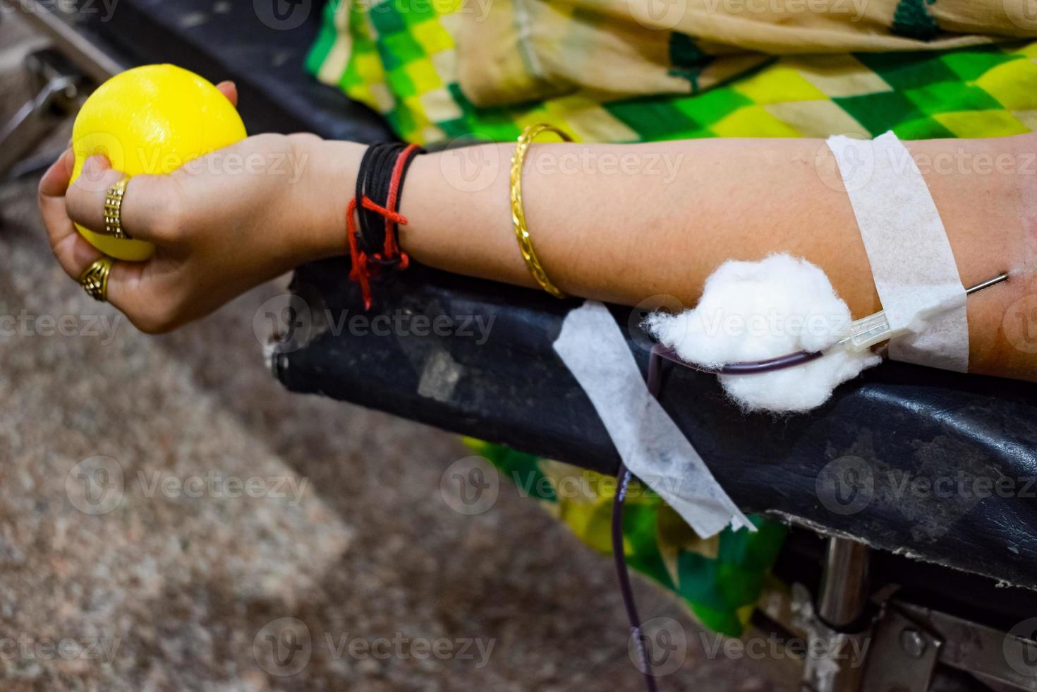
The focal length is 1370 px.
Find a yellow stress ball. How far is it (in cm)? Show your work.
Pixel: (150, 130)
Edge pixels: (76, 227), (200, 77)
Span in pixels = √((200 − 76)² + (227 − 77)²) = 195 px
True span ≈ 7.1 cm
Depth = focal length × true span / span in pixels = 1370 × 7.1 / 195 = 49.9 cm
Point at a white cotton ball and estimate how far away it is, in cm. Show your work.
Pixel: (767, 331)
Edge pixels: (650, 314), (880, 360)
Span in pixels = √((880 − 650)² + (360 − 314)²) = 235 px
True span ≈ 7.4 cm
Depth = focal length × true span / span in pixels = 1370 × 7.4 / 235 = 43.1 cm
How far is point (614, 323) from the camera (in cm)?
47.5
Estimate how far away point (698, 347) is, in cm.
43.9
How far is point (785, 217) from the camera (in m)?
0.438
